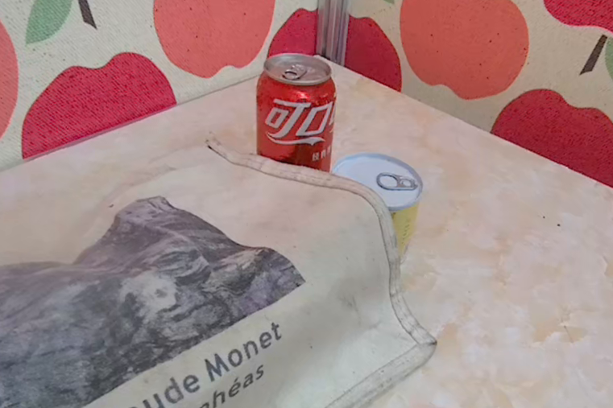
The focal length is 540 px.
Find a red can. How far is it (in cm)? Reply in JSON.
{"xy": [298, 77], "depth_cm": 42.1}
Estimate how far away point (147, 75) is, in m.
0.612
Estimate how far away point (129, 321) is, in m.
0.270
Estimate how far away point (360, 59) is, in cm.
82.6
